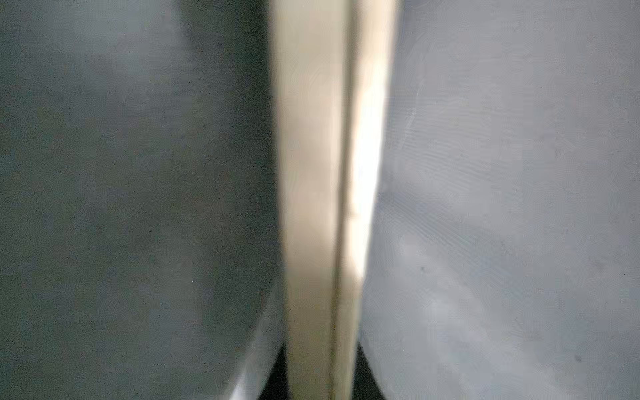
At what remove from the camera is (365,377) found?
6.4 cm

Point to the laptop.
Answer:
(318, 173)

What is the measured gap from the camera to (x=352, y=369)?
2.57 inches

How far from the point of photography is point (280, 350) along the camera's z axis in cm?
7.7

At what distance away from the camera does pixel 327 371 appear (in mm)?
64
